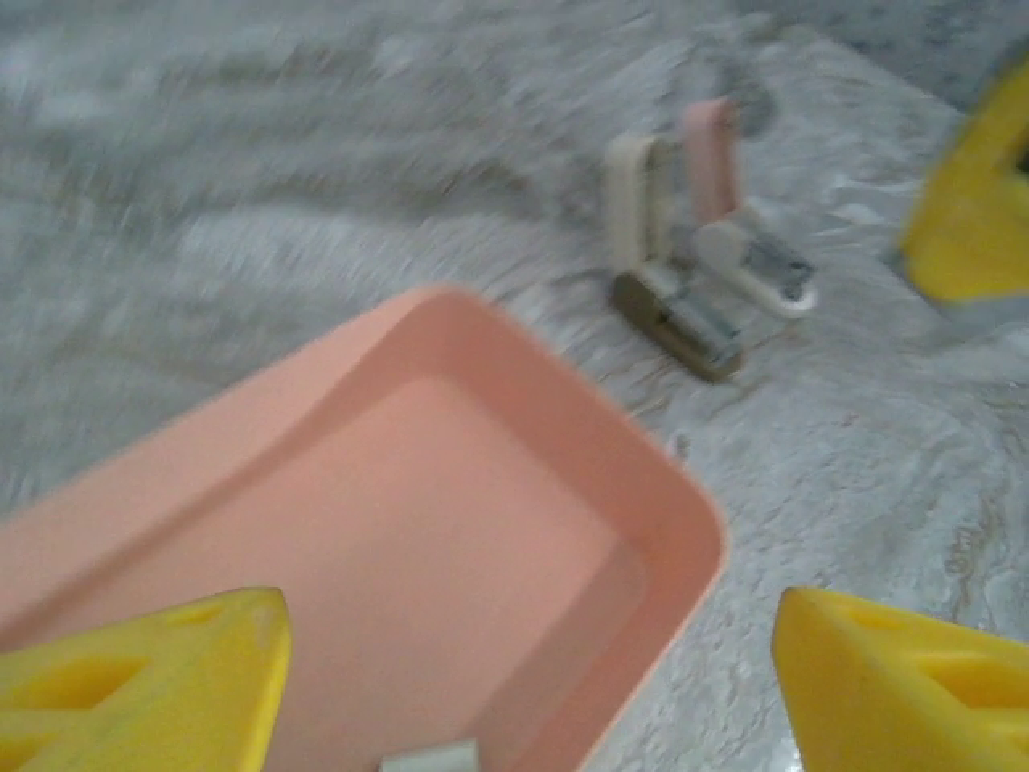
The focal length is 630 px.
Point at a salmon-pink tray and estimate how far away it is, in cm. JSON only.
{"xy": [484, 547], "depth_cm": 20.9}
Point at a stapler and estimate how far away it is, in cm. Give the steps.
Location: (651, 296)
Edge pixels: (611, 143), (694, 372)
Size in the image = sqrt((694 - 611)^2 + (372 - 143)^2) = 244 px
True size ≈ 10.1 cm
Distance from the camera = focal length * true size / size in the image = 630 * 10.1 / 244 = 26.1 cm
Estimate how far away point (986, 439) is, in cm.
29.3
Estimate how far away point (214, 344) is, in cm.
23.3
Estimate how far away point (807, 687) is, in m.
0.083
